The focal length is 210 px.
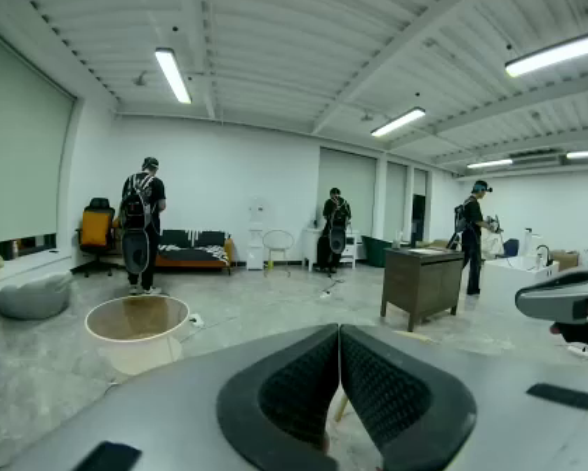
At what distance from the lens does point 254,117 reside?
12.101 ft

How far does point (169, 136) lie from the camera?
11.542 ft

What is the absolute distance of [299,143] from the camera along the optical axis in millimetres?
4095

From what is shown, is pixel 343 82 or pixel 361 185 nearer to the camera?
pixel 343 82

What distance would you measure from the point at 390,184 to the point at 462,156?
1923mm

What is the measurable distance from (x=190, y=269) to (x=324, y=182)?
10.165ft

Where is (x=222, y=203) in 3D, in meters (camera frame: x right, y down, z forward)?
(-1.327, -0.569, 3.873)

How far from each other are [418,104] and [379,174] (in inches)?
84.84

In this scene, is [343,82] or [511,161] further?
[511,161]

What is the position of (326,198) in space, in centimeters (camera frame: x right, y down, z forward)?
(67.7, -79.7, 441.5)

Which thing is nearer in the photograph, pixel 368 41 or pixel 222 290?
pixel 368 41

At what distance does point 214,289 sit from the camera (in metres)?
2.791

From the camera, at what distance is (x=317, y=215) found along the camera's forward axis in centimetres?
431.7

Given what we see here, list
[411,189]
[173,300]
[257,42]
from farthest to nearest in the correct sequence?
[411,189] → [257,42] → [173,300]

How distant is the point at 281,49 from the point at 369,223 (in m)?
3.899

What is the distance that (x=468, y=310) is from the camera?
1.962 metres

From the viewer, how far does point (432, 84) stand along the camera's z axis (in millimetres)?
1981

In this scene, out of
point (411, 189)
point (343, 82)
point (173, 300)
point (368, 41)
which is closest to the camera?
point (173, 300)

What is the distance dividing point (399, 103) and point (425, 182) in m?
3.160

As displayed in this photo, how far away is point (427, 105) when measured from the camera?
2.499 metres

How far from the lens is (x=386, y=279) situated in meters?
2.020

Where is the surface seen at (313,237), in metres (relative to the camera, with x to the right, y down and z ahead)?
(0.358, 0.040, 3.882)

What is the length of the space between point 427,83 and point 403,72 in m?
0.401
